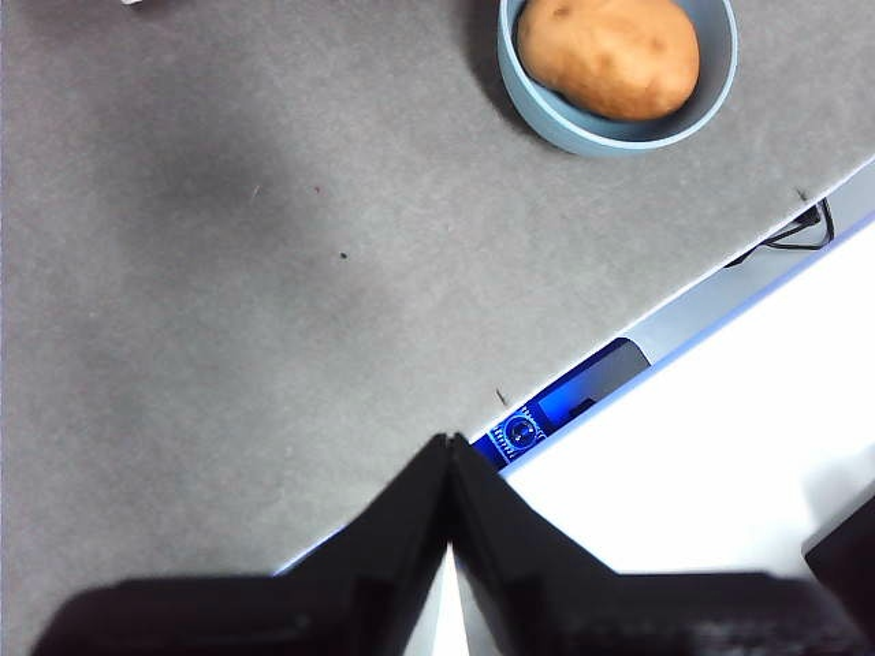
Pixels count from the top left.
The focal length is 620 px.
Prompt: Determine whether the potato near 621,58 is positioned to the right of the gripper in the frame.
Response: yes

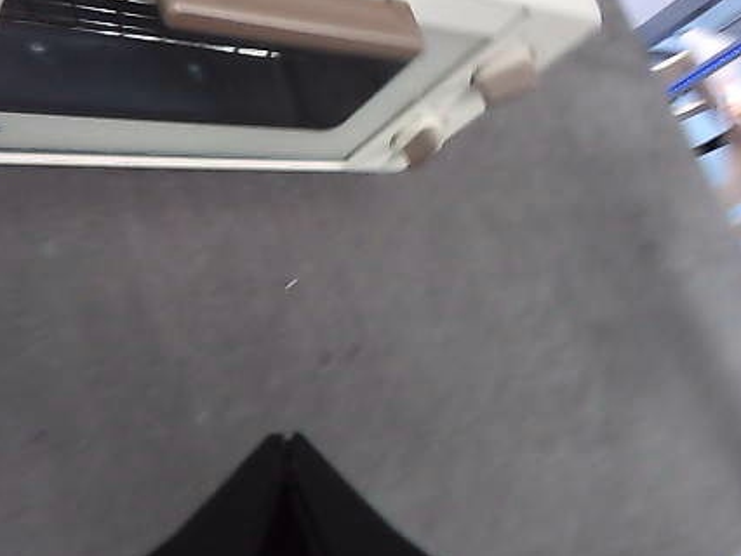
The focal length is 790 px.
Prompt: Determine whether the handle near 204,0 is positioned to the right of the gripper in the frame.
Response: no

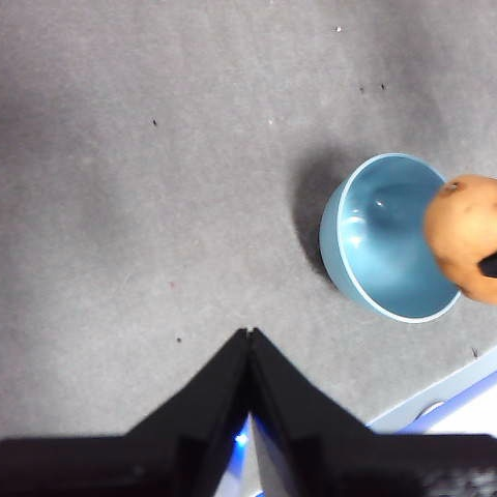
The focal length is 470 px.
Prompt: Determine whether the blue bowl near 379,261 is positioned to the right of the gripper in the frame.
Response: yes

